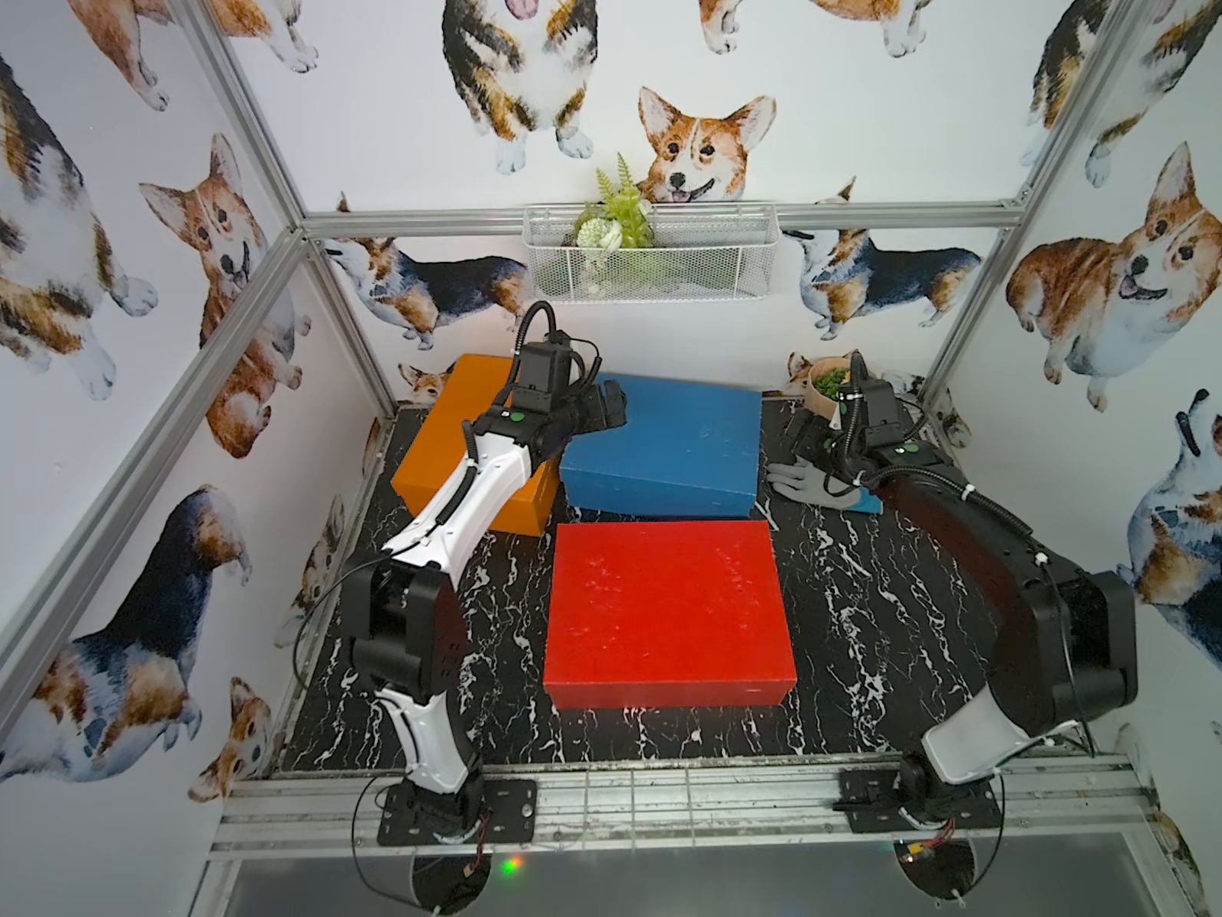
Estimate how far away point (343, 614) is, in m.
0.490
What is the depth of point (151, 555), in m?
0.640
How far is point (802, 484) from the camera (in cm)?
106.0
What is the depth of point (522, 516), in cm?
96.0
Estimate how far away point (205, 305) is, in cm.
73.9
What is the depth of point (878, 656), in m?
0.887
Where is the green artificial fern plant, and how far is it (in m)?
(620, 220), 0.840 m
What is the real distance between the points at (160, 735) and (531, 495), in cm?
53.3
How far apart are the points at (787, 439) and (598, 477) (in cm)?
33.5
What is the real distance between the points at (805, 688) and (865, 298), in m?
0.720
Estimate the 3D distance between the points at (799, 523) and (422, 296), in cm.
81.8
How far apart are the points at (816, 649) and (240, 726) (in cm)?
84.2
